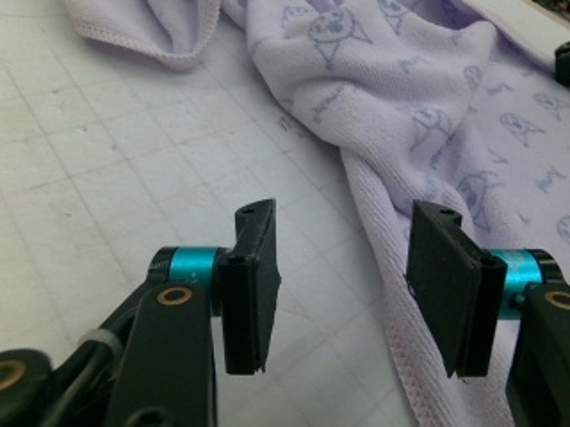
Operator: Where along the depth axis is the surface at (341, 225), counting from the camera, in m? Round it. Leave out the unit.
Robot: 0.15
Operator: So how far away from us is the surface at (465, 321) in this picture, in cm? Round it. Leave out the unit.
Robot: 7
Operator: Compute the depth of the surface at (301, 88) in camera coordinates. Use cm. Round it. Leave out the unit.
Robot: 18
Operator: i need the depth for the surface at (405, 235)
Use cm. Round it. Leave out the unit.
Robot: 14
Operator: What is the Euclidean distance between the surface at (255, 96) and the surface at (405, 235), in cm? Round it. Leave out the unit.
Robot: 10
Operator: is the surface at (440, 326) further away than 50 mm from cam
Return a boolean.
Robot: true
